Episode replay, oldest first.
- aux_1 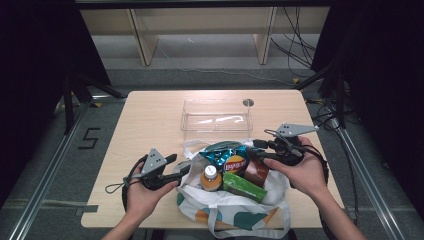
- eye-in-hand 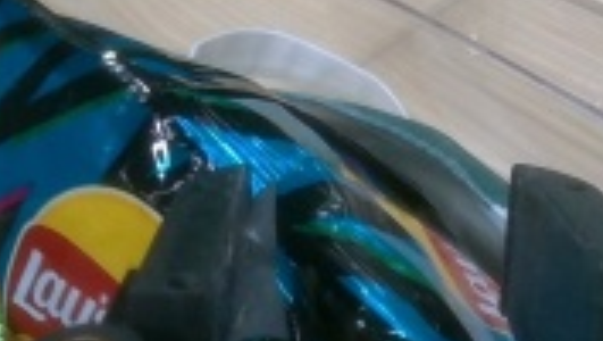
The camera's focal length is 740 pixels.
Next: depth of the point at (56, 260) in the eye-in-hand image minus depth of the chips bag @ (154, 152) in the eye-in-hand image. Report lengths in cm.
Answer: 2.2 cm
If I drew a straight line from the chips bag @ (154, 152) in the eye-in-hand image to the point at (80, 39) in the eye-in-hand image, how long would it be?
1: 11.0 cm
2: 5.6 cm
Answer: 2
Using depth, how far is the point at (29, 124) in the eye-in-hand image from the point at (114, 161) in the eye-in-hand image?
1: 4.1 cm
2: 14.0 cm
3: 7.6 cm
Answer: 1
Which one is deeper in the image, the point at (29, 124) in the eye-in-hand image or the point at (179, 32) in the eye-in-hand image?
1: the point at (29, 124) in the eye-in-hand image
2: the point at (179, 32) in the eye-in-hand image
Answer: 2
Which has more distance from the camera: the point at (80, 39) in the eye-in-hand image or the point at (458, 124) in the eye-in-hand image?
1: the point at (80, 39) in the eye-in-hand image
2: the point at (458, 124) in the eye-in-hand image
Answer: 2
